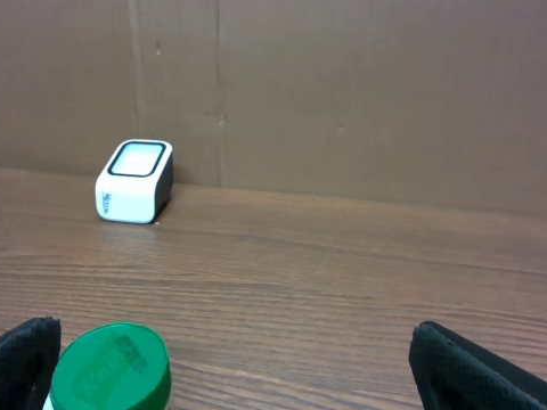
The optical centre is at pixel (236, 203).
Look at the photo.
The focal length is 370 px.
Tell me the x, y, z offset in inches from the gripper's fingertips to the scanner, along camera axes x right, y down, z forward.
-5.6, -2.6, 16.5

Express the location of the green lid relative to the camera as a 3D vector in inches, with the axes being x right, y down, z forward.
-2.8, 3.7, 8.1

